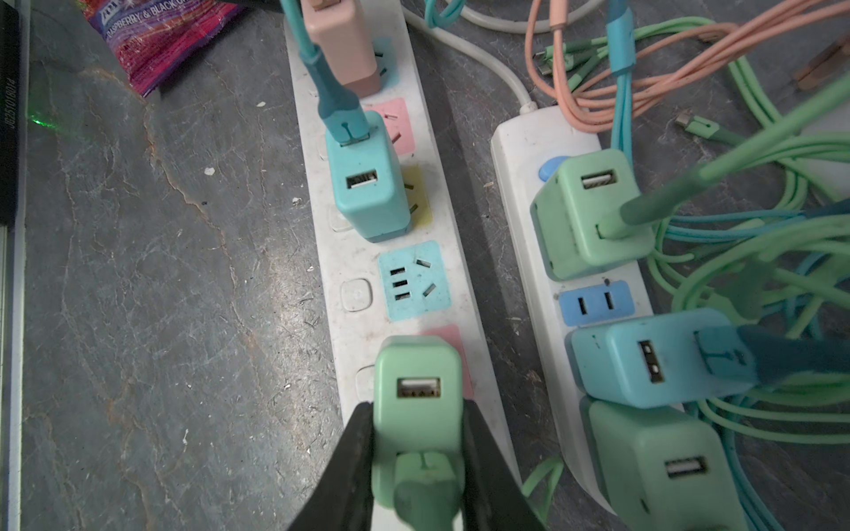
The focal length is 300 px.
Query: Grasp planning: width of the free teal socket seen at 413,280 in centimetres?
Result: Something like 3.3 centimetres.
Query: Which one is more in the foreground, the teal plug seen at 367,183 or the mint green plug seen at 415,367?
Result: It's the mint green plug.
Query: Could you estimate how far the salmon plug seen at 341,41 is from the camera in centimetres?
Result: Around 14.6 centimetres.
